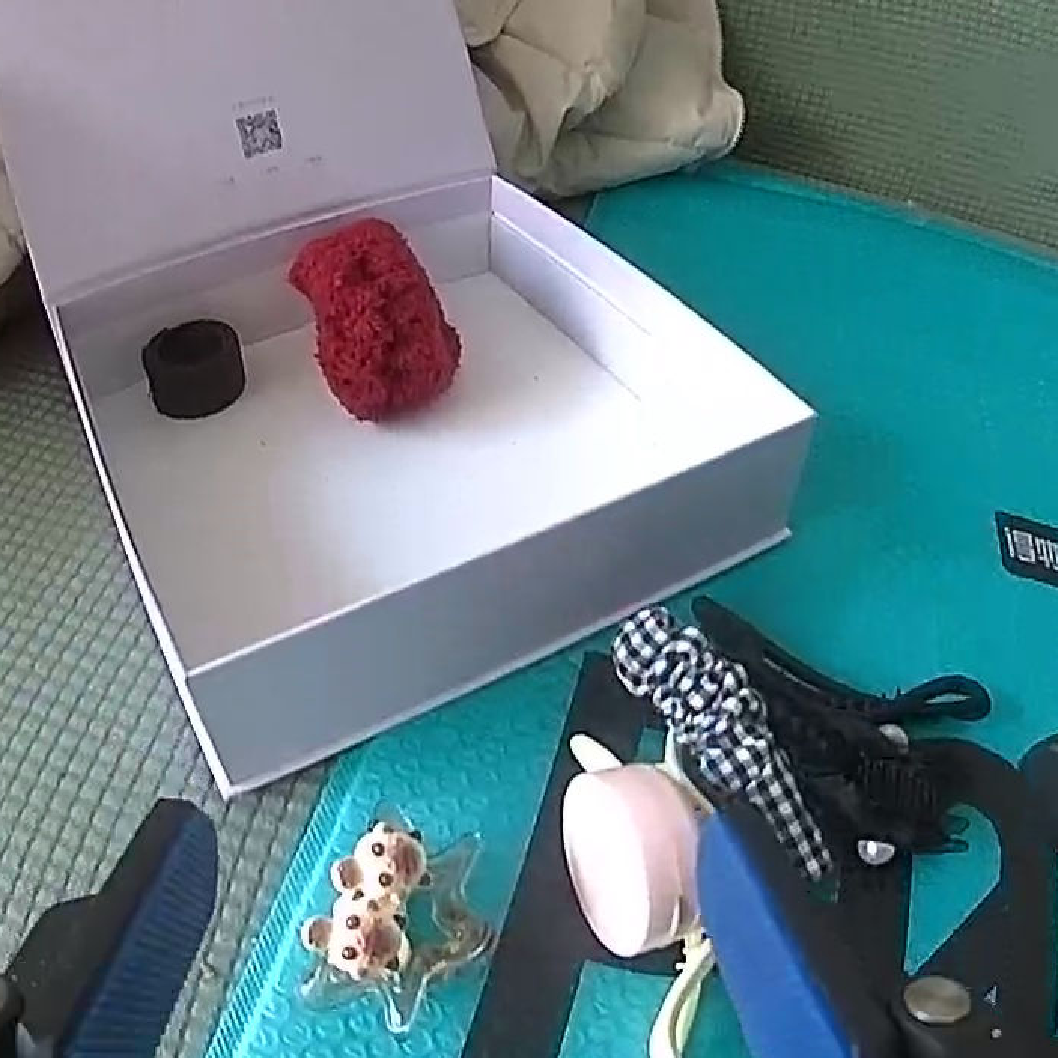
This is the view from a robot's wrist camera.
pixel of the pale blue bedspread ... no pale blue bedspread in view
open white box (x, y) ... (667,509)
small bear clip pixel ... (375,909)
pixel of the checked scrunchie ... (700,697)
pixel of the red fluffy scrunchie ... (375,322)
